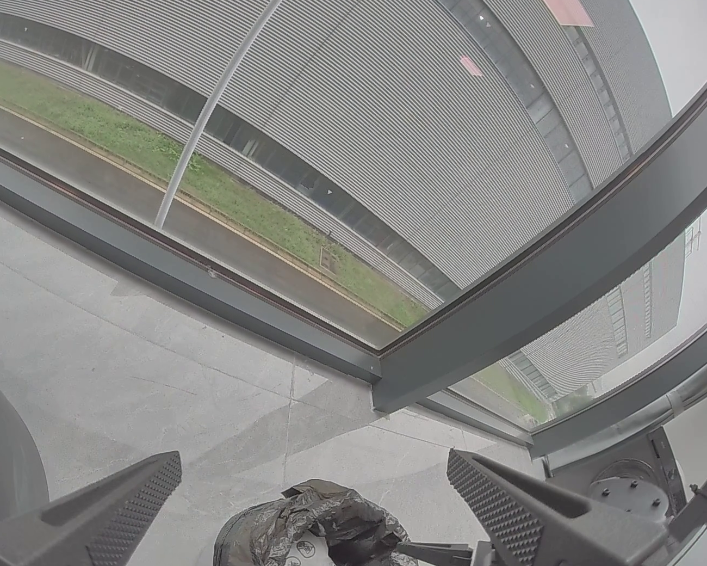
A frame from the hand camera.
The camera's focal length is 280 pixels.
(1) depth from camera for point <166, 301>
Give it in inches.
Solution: Estimated at 19.2 in.
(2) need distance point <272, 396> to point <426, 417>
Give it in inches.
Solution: Around 23.1 in, point to point.
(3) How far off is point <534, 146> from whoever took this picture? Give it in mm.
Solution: Approximately 467 mm.
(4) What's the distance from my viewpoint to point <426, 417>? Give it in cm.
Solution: I'd say 88.2 cm.
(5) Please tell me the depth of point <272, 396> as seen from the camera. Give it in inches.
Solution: Roughly 21.0 in from the viewpoint.
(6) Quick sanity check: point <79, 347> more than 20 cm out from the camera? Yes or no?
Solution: Yes.
